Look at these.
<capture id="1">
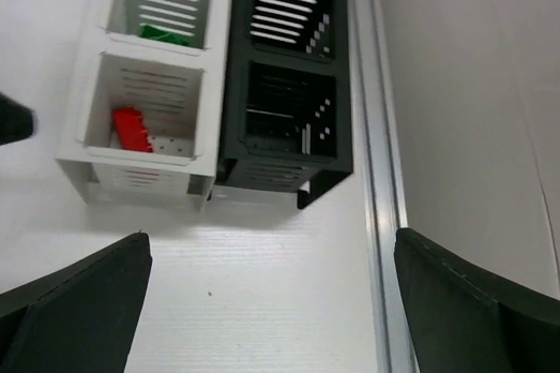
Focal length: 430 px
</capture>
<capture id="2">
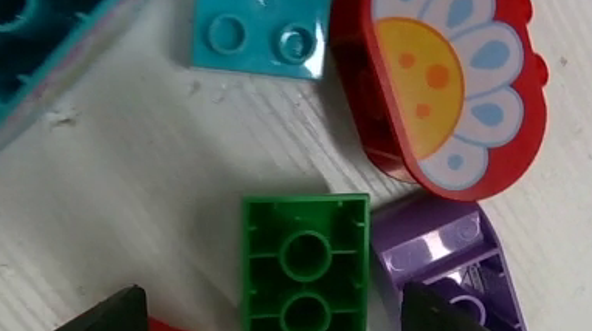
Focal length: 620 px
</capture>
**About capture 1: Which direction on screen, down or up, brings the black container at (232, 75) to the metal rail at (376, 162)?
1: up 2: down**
2

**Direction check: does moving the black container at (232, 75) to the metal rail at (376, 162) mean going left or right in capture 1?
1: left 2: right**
2

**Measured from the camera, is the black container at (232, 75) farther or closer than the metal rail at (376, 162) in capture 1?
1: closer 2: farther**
1

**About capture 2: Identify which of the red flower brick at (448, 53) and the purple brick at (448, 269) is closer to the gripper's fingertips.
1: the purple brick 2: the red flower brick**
1

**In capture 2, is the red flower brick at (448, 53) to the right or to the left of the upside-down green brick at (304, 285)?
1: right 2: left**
1

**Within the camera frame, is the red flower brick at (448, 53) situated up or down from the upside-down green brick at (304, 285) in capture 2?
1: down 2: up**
2

